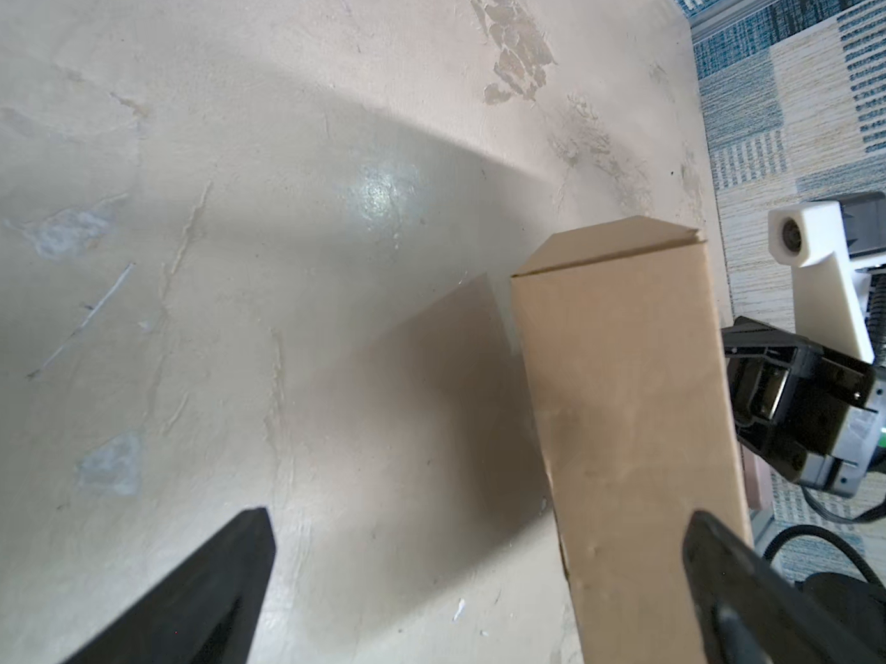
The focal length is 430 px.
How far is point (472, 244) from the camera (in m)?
0.26
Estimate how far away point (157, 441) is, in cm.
14.2
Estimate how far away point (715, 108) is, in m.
0.73
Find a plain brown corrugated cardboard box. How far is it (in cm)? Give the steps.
Pixel: (612, 292)
Endpoints: (547, 474), (734, 437)
Size in pixels = √((734 − 547)² + (474 − 437)²) = 191 px
Real size ≈ 5.6 cm
Depth = focal length × real size / size in pixels = 430 × 5.6 / 191 = 12.6 cm
